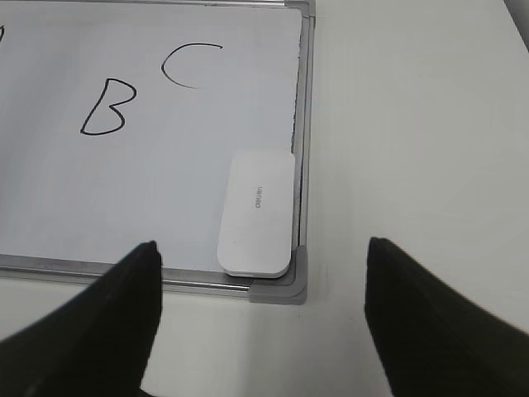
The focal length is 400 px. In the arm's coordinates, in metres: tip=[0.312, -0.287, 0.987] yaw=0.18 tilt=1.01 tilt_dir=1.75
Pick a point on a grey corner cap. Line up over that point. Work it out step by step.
Grey corner cap: pixel (286, 288)
Where the gripper would land: (257, 376)
Error right in the picture ≈ 0.022 m
Error up in the picture ≈ 0.062 m
Picture right, in the arm's axes = (cos(yaw), sin(yaw)) = (cos(0.18), sin(0.18)) = (0.984, 0.179)
Picture up, in the arm's axes = (-sin(yaw), cos(yaw)) = (-0.179, 0.984)
Move = error right × picture right + error up × picture up = 0.022 × (0.984, 0.179) + 0.062 × (-0.179, 0.984) = (0.011, 0.065) m
Goal = tip + move = (0.312, -0.287) + (0.011, 0.065) = (0.323, -0.222) m
Length of the move = √(0.011² + 0.065²) = 0.066 m
Lined up to begin with (within 0.02 m)? 0.066 ≥ 0.02, so no
